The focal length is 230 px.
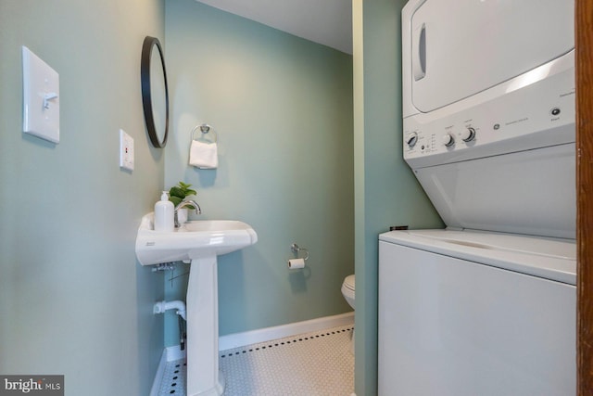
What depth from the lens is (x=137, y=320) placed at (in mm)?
927

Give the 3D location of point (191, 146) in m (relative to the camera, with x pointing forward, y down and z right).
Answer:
(1.54, -0.35, -0.71)

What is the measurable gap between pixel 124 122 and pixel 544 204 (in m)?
1.48

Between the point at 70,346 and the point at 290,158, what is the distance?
1.56 metres

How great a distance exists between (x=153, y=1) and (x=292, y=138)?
1135 millimetres

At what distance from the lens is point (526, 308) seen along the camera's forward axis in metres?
0.55

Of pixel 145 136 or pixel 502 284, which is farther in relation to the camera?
pixel 145 136

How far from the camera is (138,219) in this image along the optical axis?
0.99m

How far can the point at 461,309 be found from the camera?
69 centimetres

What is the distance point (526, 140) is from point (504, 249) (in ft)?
1.11

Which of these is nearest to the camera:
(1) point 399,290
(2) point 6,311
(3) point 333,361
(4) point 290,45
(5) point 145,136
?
(2) point 6,311

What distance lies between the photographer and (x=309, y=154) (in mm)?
1909

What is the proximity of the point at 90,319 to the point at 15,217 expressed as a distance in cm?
35

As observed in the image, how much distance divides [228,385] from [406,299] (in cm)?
116

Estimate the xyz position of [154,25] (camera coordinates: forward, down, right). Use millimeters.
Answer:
(1267, -965, -797)

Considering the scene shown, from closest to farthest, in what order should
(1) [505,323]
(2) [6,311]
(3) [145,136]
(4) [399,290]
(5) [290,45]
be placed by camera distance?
(2) [6,311], (1) [505,323], (4) [399,290], (3) [145,136], (5) [290,45]

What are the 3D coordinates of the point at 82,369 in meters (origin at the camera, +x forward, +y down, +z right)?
(0.54, 0.41, -0.51)

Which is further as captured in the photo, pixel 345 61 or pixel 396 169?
pixel 345 61

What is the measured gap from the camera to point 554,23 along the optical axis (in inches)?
24.0

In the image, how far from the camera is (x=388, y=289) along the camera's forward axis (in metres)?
0.98

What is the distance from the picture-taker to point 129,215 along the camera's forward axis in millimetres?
870

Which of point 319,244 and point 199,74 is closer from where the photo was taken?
point 199,74

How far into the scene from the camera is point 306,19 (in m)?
1.69
